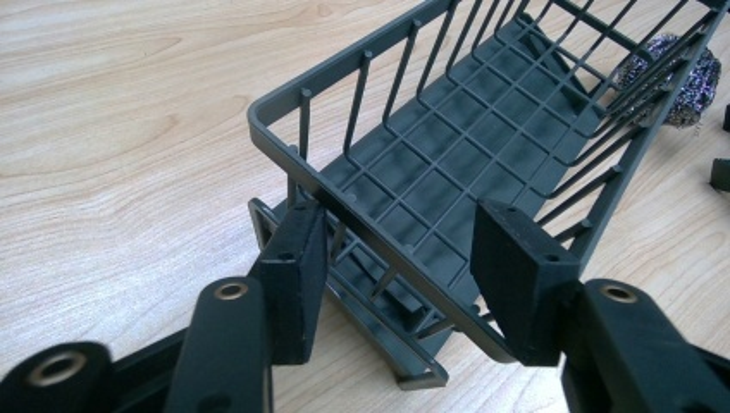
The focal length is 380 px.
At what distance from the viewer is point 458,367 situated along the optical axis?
0.178 metres

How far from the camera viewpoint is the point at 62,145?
19.5 centimetres

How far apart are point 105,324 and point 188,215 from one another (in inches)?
2.34

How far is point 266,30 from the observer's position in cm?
26.2

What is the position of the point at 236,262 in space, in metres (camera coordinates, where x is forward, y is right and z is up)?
(0.184, -0.063, -0.027)

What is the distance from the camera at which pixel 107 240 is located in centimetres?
17.7

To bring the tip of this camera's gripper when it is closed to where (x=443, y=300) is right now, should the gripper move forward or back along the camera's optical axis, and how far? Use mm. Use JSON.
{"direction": "back", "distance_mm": 29}

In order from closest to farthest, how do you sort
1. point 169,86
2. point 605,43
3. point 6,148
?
1. point 6,148
2. point 169,86
3. point 605,43

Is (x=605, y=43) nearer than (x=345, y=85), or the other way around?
(x=345, y=85)

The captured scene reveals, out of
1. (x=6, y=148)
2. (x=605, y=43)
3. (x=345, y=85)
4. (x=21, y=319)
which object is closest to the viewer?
(x=21, y=319)

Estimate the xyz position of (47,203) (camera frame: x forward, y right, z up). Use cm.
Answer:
(18.0, -15.4, 0.1)

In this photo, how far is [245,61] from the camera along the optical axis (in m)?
0.245

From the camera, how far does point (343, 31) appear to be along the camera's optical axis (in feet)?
0.906

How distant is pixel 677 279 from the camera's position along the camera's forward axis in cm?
22.6

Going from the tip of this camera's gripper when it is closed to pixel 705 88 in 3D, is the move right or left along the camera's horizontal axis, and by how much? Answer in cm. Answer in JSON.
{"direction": "right", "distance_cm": 21.5}

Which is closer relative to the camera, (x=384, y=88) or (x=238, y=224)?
(x=238, y=224)

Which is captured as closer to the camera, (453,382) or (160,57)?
(453,382)

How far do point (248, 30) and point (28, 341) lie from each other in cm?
21.6

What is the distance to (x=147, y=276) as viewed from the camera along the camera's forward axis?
0.569ft

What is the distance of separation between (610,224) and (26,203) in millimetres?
324

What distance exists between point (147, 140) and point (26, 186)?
0.190 ft

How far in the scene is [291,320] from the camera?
0.076m

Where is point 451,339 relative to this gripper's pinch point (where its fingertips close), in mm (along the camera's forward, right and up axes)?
(70, 33, -58)

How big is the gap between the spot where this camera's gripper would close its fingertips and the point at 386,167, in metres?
0.098

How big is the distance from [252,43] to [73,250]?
0.543ft

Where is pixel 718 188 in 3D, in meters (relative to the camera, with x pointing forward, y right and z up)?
(0.265, 0.253, 0.013)

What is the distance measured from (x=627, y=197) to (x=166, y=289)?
283mm
